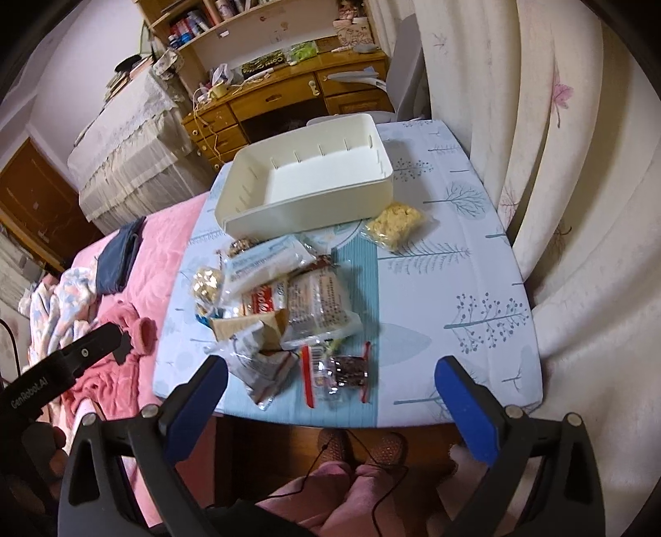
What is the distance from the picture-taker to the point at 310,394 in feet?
0.972

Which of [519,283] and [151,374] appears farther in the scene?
[151,374]

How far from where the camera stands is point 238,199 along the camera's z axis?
0.496m

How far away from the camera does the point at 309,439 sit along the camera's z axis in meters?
0.870

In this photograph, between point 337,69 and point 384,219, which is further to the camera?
point 337,69

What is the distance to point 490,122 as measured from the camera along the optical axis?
275 millimetres

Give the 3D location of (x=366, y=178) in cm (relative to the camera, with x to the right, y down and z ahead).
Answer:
(6.9, -21.3, 47.4)

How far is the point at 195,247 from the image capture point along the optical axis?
20.77 inches

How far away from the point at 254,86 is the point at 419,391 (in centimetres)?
141.9

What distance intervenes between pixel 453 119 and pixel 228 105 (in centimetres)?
116.6

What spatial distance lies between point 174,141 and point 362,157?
138.4cm

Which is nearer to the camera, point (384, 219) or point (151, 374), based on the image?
point (384, 219)

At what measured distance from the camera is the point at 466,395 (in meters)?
0.085

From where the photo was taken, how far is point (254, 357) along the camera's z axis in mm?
296

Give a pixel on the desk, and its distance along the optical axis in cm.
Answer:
(289, 89), 97.9 cm

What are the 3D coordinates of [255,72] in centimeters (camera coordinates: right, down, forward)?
(-44.7, -124.9, 105.2)

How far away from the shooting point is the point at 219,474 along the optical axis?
0.738 meters

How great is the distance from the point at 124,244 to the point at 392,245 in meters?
1.106
